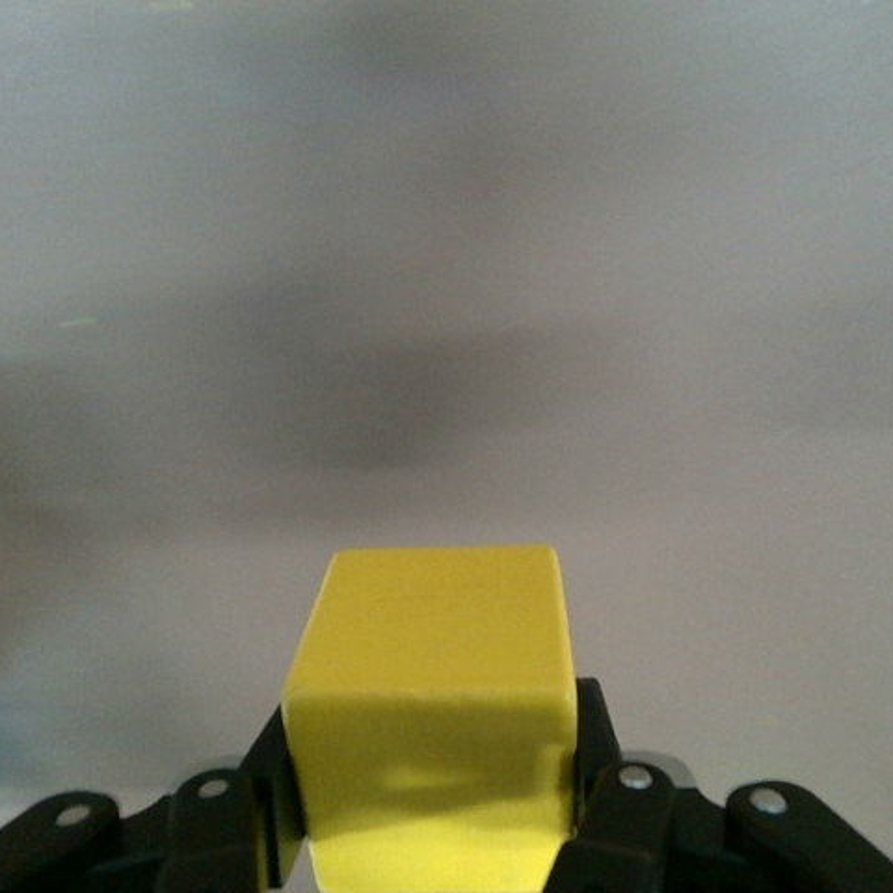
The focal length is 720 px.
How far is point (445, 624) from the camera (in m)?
0.135
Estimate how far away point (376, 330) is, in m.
0.290
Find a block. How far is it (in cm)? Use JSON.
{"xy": [432, 711], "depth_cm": 12.0}
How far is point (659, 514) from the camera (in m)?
0.322
